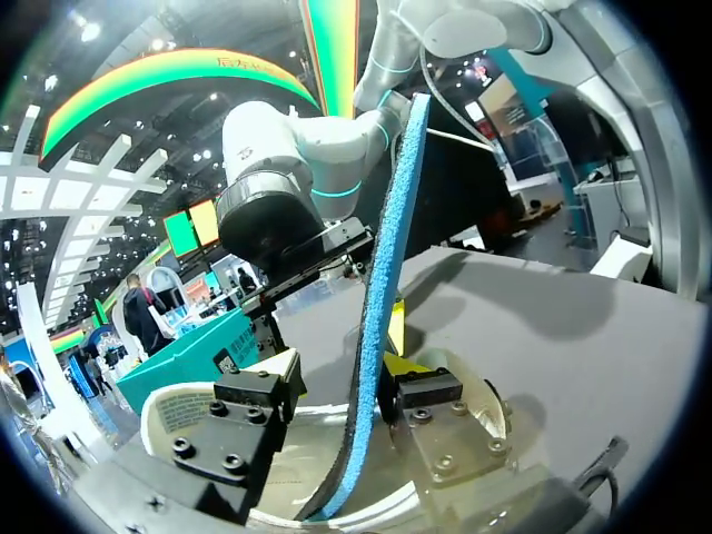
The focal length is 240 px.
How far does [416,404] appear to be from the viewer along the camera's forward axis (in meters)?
0.071

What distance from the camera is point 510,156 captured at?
394.8cm

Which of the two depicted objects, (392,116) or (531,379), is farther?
(392,116)

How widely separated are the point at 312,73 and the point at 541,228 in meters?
5.498

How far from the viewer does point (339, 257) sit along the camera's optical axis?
0.190 meters

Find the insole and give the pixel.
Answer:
[391,245]

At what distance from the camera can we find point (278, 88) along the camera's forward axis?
12.434ft

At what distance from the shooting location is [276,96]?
405.9 cm

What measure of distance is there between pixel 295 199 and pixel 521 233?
10.925ft

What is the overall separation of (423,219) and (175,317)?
18.101 feet

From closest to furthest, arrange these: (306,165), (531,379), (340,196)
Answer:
(531,379)
(306,165)
(340,196)

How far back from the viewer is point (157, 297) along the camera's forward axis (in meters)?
1.792

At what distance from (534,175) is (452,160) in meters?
3.613

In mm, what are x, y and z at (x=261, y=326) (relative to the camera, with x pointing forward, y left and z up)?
(194, 74, -54)

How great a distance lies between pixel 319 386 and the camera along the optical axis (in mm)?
329

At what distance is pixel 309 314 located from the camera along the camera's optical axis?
2.619 feet

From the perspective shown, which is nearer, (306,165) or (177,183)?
(306,165)

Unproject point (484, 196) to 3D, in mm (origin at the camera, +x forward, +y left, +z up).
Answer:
(2144, -1484, 738)
